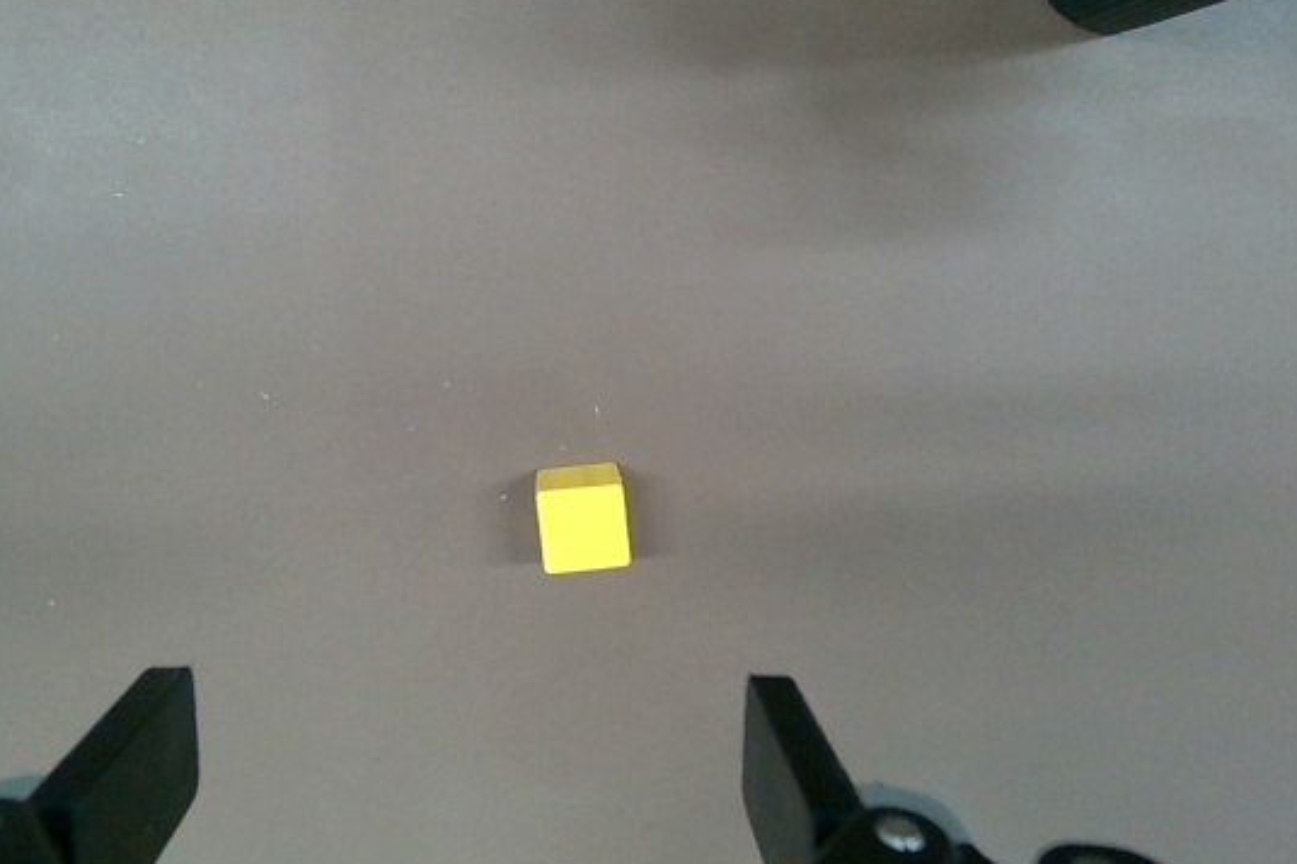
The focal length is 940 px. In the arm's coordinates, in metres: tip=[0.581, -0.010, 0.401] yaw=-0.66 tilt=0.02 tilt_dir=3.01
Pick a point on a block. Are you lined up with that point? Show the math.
Block: at (581, 516)
Where the gripper would land: (525, 373)
Error right in the image ≈ 0.031 m
Error up in the image ≈ -0.074 m
Image right, in the arm's axes = (cos(yaw), sin(yaw)) = (cos(-0.66), sin(-0.66)) = (0.790, -0.613)
Image up, in the arm's axes = (-sin(yaw), cos(yaw)) = (0.613, 0.790)
Move = error right · image right + error up · image up = 0.031 · (0.790, -0.613) + (-0.074) · (0.613, 0.790) = (-0.021, -0.077) m
New position = tip + move = (0.581, -0.010) + (-0.021, -0.077) = (0.560, -0.087) m
Distance to move = √((-0.021)² + (-0.077)²) = 0.080 m
Lined up (within 0.02 m)? 0.080 ≥ 0.02, so no
